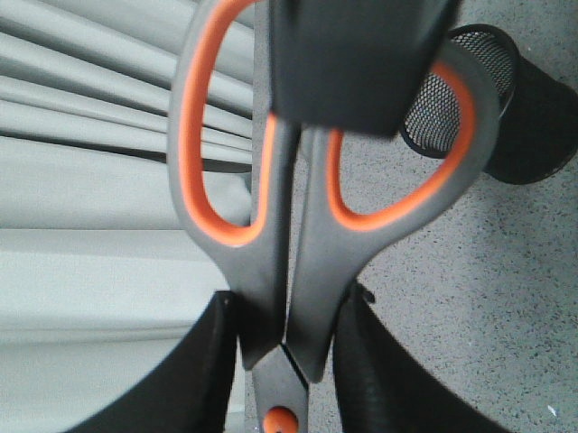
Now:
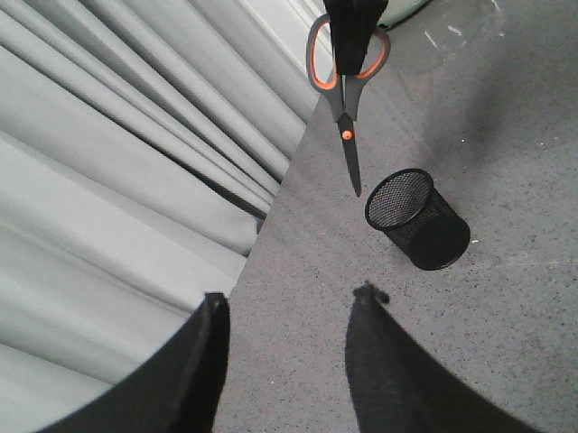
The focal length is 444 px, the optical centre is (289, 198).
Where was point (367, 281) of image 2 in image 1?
hidden
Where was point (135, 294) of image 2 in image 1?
[125, 344]
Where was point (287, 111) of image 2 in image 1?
hidden
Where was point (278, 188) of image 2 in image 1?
[251, 125]
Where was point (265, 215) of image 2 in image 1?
[250, 166]
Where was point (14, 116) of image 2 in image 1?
out of view
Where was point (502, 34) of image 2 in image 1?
out of view
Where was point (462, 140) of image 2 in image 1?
out of view
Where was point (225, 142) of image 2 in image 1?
[159, 96]
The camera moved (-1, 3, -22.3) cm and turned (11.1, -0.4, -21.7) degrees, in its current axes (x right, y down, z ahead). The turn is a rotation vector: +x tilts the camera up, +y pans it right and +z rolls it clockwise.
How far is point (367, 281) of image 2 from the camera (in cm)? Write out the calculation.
In image 1: hidden, so can't triangulate
Depth ≈ 60.7 cm
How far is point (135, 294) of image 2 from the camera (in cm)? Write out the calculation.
In image 1: (125, 344)
Lens distortion: small
With the camera's turn undone = (125, 344) rotated by (-11.1, 0.4, 21.7) degrees = (55, 366)
Parallax in x = 55 - 135 = -80 px
Pixels from centre = 55 - 289 = -234 px
Depth = (focal length · move right - pixels from centre · move ahead) / parallax = (444 · (-1) - (-234) · (-22.3)) / (-80) = (-444 - 5218.2) / (-80) = -5662.2 / (-80) = 70.8 cm
